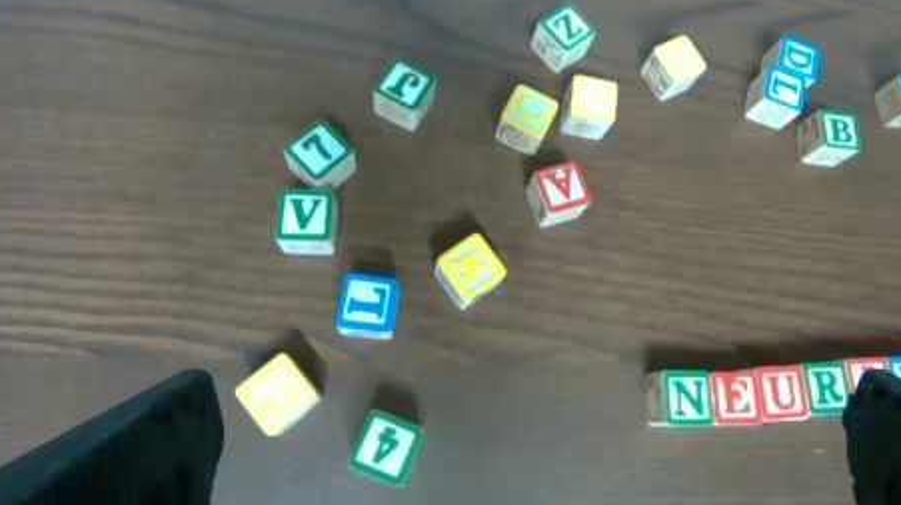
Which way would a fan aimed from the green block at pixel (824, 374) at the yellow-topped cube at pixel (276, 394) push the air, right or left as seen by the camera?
left

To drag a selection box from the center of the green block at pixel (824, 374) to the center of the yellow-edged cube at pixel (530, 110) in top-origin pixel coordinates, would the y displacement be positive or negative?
negative

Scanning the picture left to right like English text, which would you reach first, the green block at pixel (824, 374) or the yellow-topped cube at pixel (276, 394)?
the yellow-topped cube

